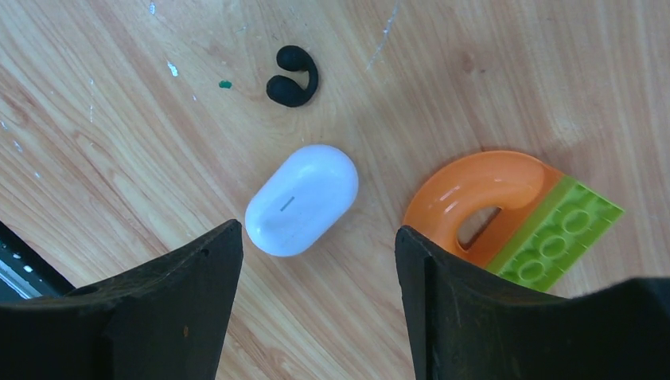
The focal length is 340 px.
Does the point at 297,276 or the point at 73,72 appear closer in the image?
the point at 73,72

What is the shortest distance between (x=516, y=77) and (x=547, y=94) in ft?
0.065

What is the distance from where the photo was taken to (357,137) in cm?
17.6

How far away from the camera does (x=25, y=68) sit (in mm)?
158

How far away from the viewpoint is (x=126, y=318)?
6.4 centimetres

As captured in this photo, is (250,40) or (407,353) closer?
(250,40)

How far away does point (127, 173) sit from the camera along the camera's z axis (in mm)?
180

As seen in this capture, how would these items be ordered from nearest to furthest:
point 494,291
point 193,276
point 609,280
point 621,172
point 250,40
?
point 494,291 < point 193,276 < point 250,40 < point 621,172 < point 609,280

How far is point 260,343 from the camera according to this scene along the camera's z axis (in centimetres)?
23.3

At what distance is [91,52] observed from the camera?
0.512ft

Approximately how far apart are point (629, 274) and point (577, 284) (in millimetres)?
33

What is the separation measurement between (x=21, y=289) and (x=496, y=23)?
30.9 cm

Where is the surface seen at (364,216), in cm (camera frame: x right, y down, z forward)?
(1.6, 1.5, 19.5)

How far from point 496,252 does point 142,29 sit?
204mm

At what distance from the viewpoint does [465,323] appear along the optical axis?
7.1 cm

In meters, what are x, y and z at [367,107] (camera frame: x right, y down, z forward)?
(0.016, -0.041, 0.170)

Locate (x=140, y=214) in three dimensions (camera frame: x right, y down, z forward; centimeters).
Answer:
(-11.0, 1.4, 19.1)

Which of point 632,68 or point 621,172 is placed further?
point 621,172

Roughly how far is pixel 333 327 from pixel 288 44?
0.175m

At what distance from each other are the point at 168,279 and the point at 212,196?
10.6 cm

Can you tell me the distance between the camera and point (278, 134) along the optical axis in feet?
0.572

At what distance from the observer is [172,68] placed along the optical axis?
0.160 meters

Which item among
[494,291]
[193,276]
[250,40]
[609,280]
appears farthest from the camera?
[609,280]
